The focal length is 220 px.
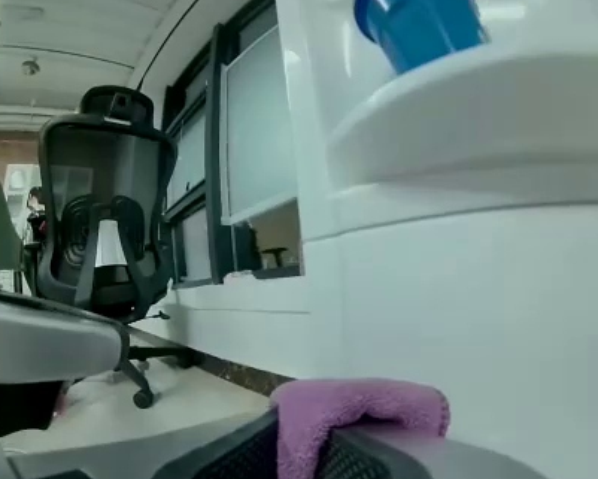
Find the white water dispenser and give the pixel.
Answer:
(542,294)

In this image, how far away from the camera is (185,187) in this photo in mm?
1702

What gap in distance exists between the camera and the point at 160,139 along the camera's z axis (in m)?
0.80

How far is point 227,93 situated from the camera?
149.6cm

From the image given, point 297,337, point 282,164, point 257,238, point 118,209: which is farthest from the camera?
point 257,238

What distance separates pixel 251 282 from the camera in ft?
2.20

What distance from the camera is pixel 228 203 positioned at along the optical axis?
136.0cm

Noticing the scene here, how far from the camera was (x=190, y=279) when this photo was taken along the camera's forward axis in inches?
70.62

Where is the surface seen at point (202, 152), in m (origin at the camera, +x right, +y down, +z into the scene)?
(-0.694, -0.650, 1.591)

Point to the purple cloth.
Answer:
[346, 412]

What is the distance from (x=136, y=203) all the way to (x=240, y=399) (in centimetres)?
80.4

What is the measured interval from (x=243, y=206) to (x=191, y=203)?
58.6 centimetres

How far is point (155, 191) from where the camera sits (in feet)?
2.75

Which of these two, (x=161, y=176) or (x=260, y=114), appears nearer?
(x=161, y=176)

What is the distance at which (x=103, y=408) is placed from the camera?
484mm

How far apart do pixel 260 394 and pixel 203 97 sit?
199.6cm

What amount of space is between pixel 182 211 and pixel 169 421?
5.115 feet

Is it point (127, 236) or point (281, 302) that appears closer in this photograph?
point (281, 302)

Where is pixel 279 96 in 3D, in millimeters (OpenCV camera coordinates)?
(-103, -776, 1173)
